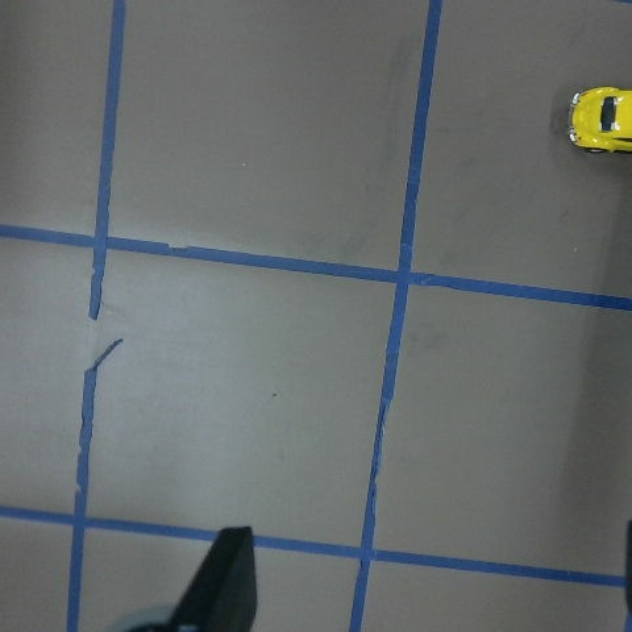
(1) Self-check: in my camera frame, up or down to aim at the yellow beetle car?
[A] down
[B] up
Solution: [B] up
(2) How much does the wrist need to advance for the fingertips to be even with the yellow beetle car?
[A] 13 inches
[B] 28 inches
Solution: [A] 13 inches
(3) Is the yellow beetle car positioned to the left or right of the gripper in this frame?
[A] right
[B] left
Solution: [A] right
